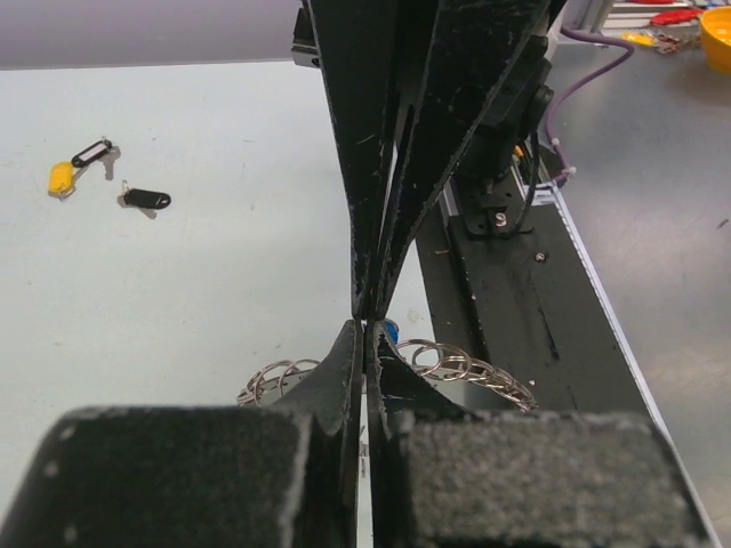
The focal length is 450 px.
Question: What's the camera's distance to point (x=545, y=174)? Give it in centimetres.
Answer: 50.3 cm

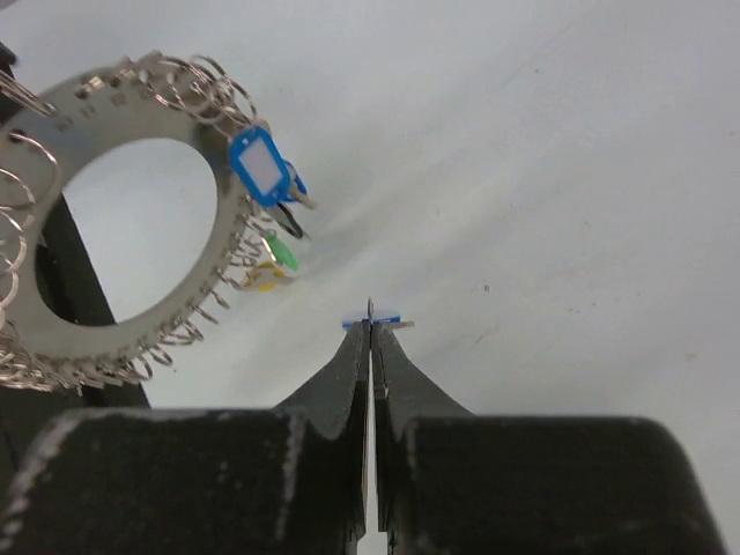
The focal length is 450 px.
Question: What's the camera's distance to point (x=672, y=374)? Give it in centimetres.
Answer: 27.7 cm

